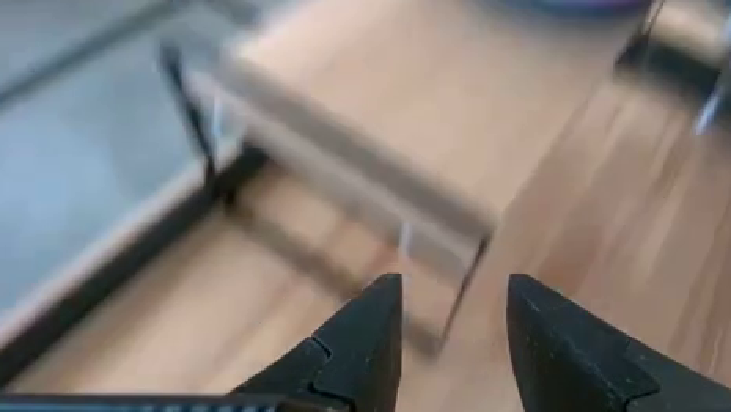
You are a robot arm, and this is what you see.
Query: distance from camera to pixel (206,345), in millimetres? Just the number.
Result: 365
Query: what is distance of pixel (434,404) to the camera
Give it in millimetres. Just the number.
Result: 345
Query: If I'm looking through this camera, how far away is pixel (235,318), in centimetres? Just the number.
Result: 37.7
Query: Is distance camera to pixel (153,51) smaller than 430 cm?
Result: yes
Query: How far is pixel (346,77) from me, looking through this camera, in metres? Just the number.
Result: 0.309
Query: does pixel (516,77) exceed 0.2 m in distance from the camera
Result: yes
